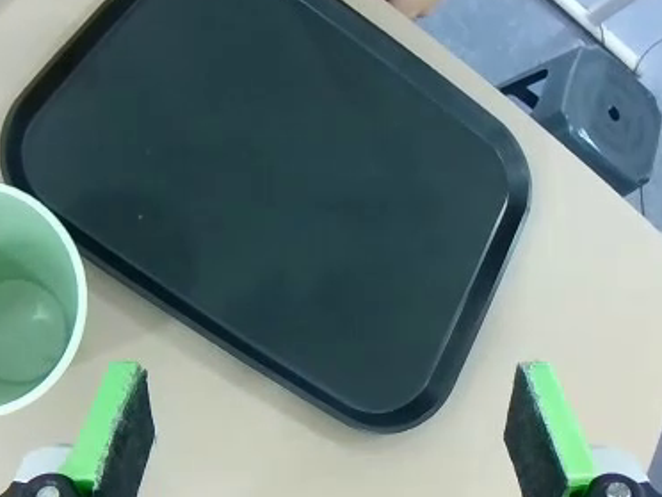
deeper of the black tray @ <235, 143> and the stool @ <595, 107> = the stool
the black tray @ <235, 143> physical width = 34.5 cm
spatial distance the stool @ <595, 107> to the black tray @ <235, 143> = 101.2 cm
